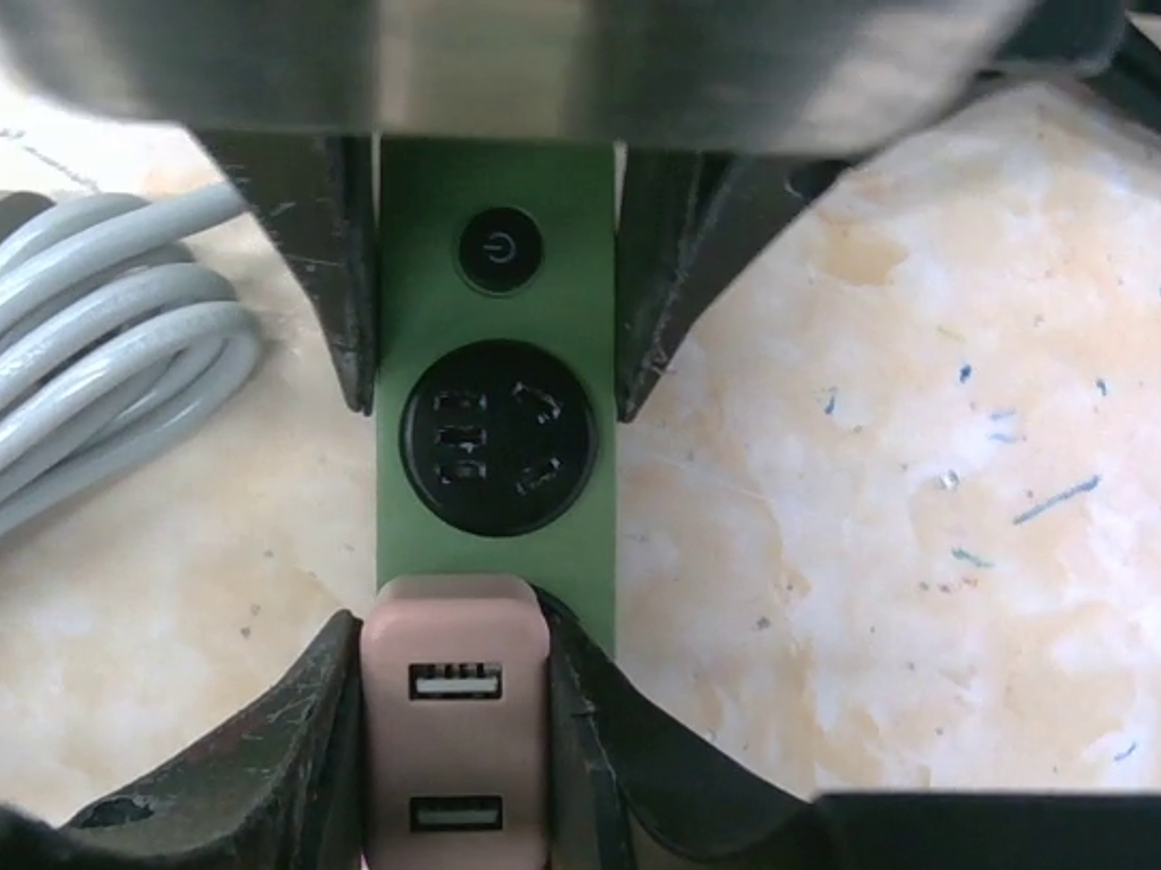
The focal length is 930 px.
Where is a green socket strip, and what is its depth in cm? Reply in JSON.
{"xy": [488, 204], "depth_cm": 16.0}
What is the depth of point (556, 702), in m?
0.122
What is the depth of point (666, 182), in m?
0.133
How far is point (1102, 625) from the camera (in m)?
0.225
